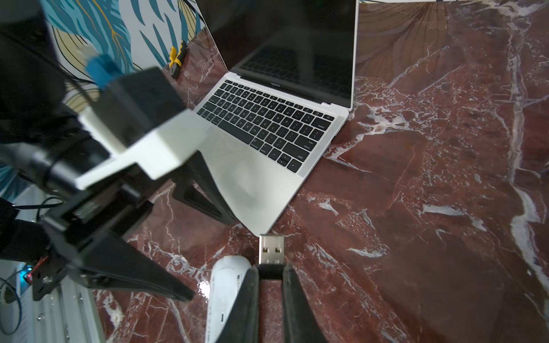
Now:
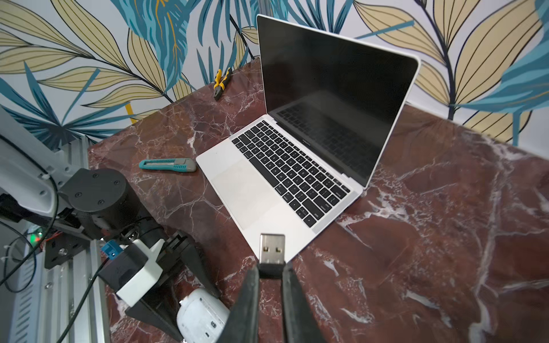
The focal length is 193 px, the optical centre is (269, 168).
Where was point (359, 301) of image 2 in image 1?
[367, 234]
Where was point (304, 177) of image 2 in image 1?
[280, 122]
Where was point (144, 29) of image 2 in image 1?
[70, 22]
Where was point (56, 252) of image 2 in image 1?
[41, 282]
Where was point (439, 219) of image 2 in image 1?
[447, 113]
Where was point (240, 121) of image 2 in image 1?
[203, 90]
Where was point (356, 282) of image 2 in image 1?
[360, 215]
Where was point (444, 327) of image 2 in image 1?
[478, 233]
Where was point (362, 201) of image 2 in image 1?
[351, 124]
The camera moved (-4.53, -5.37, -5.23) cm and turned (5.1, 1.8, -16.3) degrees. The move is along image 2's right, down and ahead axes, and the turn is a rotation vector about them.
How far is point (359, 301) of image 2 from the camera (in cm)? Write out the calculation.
In image 1: (367, 234)
Lens distortion: small, but non-square pixels can throw off triangulation
Estimated depth ≈ 26.0 cm
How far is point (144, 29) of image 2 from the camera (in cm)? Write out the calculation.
In image 1: (70, 22)
Lens distortion: small, but non-square pixels can throw off triangulation
Estimated depth ≈ 56.3 cm
